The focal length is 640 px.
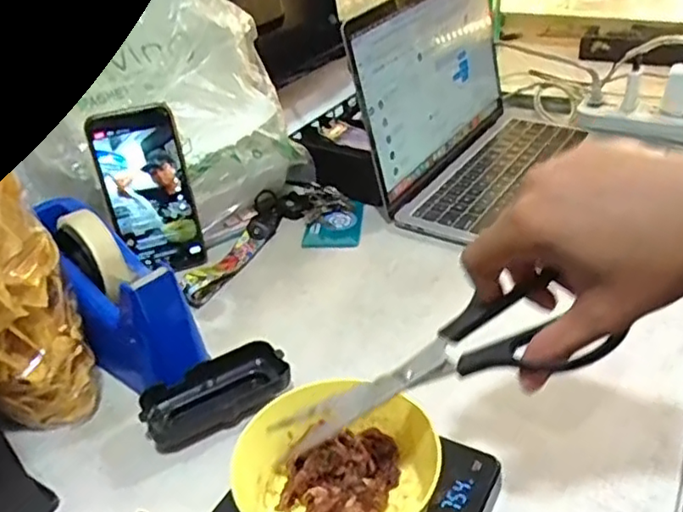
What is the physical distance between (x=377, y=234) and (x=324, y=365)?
20.2 cm

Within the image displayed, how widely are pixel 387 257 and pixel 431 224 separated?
0.196ft

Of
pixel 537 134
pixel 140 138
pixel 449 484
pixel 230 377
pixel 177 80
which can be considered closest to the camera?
pixel 449 484

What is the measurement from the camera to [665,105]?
77.5 centimetres

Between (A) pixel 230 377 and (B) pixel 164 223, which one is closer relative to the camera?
(A) pixel 230 377

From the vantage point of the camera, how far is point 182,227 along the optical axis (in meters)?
0.633

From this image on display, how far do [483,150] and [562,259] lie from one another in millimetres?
514

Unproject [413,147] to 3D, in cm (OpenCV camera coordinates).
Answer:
(8.1, -12.2, 71.3)

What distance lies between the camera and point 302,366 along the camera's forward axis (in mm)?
523

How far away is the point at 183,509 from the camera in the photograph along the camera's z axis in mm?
414

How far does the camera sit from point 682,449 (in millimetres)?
414

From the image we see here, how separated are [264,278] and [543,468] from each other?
32.2 cm

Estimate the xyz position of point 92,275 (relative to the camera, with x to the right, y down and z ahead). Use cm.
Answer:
(-20.4, 1.6, 52.2)

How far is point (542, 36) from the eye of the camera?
1.148m

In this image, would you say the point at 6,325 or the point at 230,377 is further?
the point at 230,377

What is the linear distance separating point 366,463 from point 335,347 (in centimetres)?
17.5

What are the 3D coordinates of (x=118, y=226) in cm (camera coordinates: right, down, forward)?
(-21.5, -2.8, 61.3)

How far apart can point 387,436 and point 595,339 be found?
15.3 centimetres

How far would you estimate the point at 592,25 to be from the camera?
1052 mm

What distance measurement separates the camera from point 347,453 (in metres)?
0.380

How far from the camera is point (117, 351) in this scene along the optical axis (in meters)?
0.505

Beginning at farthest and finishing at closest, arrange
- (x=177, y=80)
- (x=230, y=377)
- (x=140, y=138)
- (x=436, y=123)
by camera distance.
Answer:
(x=436, y=123) → (x=177, y=80) → (x=140, y=138) → (x=230, y=377)
